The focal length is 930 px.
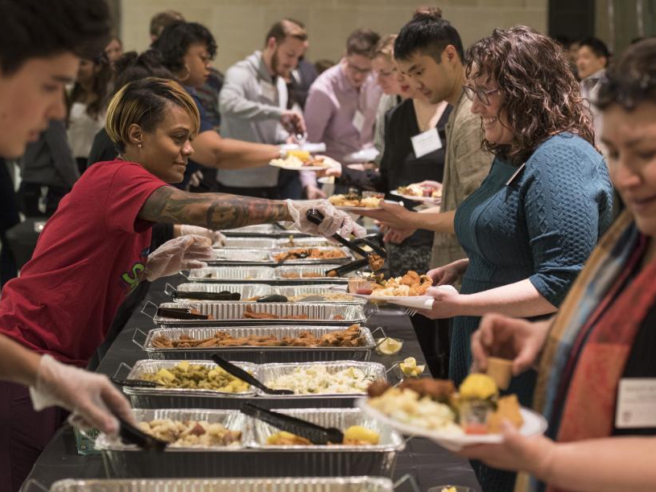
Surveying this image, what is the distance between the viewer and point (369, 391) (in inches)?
50.8

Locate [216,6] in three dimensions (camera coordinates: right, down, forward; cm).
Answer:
(-103, -221, 864)

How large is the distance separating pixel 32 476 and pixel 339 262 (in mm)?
1964

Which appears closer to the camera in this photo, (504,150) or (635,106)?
(635,106)

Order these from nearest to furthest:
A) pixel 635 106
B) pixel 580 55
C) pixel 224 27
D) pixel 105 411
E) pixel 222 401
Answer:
pixel 635 106, pixel 105 411, pixel 222 401, pixel 580 55, pixel 224 27

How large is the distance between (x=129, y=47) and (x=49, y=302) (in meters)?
6.99

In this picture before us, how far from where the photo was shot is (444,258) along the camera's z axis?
10.7 feet

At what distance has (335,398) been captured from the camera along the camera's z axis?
6.22 ft

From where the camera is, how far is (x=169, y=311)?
2.61 metres

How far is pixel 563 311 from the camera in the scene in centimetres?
125

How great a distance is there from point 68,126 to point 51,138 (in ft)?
2.14

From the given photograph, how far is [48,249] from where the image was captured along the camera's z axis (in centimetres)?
218

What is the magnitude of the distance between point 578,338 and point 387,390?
0.27m

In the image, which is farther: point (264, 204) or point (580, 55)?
point (580, 55)

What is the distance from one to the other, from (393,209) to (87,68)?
3094 mm

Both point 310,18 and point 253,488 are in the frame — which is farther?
point 310,18

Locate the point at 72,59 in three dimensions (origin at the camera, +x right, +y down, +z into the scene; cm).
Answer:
(-34, -25, 126)

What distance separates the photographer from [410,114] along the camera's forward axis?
13.3 ft

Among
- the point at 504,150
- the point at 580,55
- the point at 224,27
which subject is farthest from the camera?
the point at 224,27

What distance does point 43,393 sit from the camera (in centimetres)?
139

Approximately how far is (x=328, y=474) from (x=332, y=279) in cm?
161

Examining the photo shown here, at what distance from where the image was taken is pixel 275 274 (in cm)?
342

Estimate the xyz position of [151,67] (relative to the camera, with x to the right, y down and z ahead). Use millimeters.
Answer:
(-682, -691, 3612)
